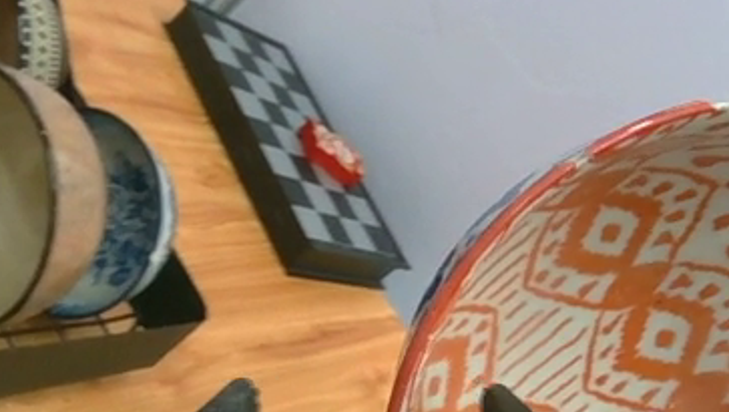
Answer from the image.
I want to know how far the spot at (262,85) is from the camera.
89.4 cm
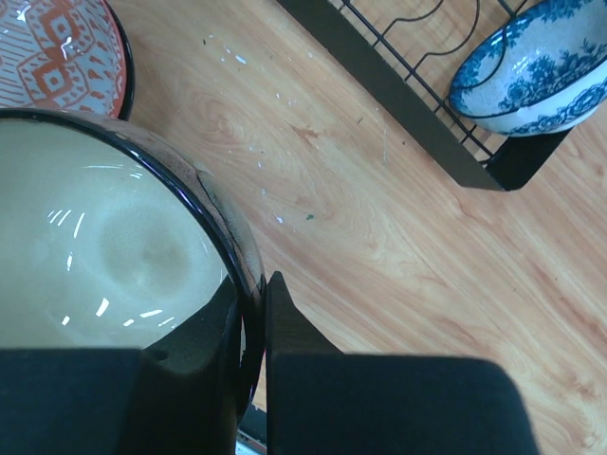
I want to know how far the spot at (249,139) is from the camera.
31.1 cm
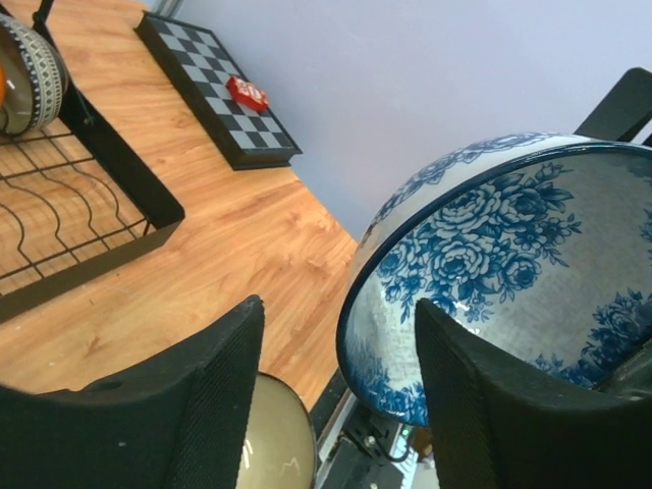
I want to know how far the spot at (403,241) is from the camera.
16.0 cm
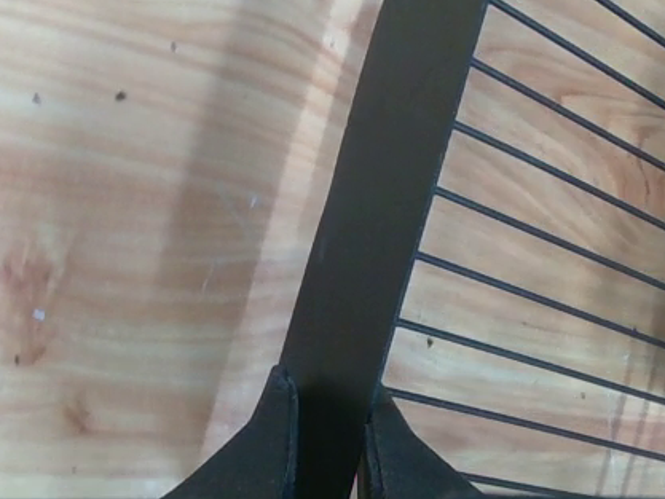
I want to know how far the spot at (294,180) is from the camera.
18.8 cm
